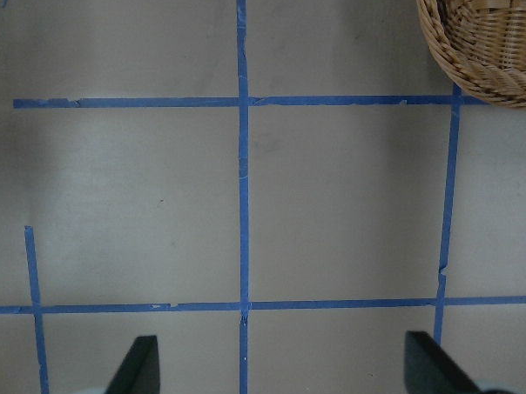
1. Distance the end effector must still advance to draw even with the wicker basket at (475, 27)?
28.8 cm
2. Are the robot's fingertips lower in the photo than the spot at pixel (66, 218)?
yes
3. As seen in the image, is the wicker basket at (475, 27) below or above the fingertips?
above
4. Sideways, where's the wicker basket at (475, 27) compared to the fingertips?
22.4 cm right
